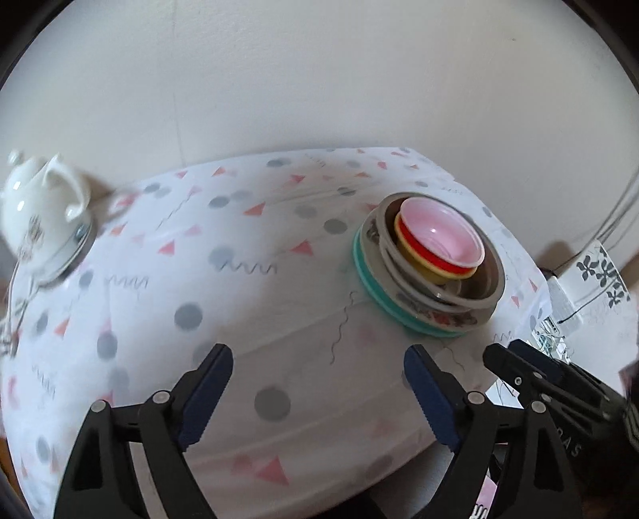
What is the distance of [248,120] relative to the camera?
372mm

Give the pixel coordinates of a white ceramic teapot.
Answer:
[38, 211]

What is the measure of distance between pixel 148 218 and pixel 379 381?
341mm

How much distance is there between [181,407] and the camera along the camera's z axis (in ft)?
0.219

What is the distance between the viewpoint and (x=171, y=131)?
304mm

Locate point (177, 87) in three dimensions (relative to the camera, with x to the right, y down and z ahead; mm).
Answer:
(-220, -298, 251)

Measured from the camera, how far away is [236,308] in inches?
8.59

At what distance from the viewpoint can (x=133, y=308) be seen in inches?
7.65

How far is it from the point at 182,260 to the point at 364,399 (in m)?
0.230

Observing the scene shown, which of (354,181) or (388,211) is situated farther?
(354,181)

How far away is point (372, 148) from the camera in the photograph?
0.511m

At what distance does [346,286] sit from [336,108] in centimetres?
40.8

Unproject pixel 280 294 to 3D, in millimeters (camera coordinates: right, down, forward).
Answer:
(-36, 17, 235)

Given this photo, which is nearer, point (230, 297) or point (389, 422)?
point (389, 422)

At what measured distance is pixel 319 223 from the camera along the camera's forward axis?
12.09 inches

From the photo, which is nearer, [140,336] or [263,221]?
[140,336]

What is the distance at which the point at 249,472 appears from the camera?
13.5 cm

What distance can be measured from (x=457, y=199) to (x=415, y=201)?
0.254 meters
